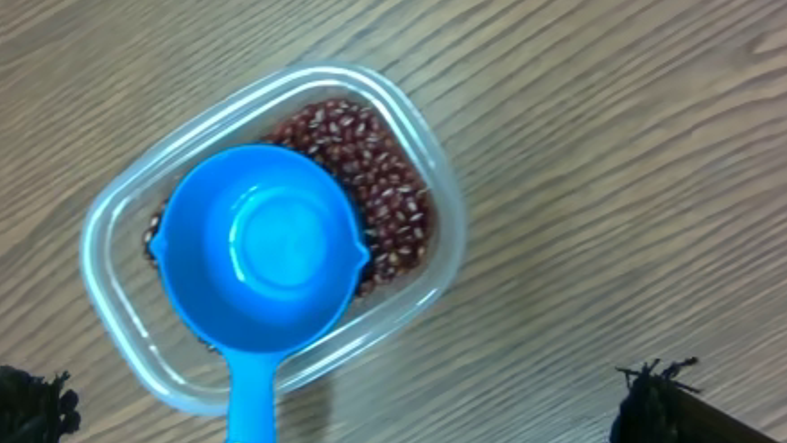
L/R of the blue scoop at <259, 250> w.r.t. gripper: Left
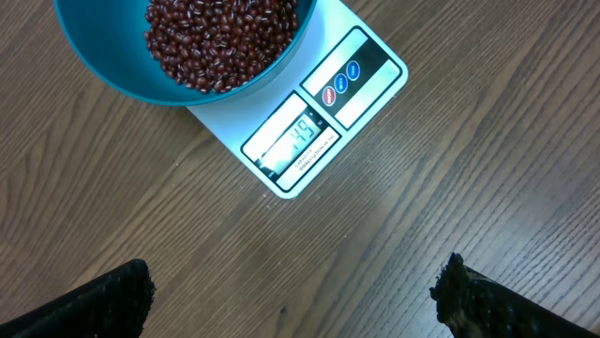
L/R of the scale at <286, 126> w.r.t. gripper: Left
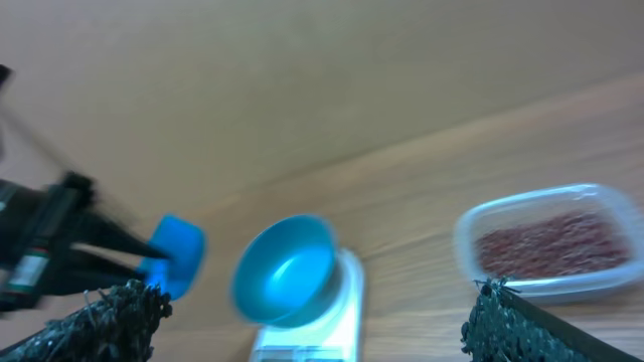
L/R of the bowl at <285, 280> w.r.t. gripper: Left
